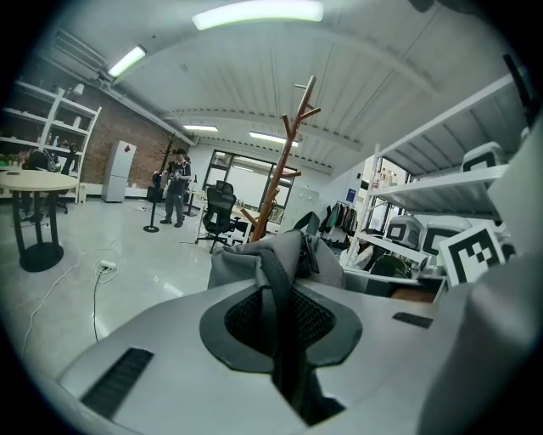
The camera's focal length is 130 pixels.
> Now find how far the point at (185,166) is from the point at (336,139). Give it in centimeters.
312.7 centimeters
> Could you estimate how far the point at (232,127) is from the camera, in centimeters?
321.7 centimeters
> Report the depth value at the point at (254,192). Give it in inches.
178.8 inches
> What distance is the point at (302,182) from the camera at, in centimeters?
416.0 centimeters
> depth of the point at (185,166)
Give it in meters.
2.169 meters
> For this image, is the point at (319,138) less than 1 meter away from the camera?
no
